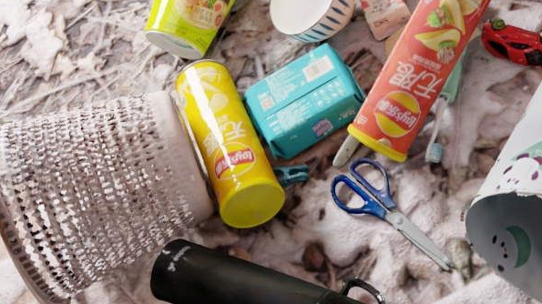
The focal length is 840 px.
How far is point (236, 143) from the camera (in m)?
0.92
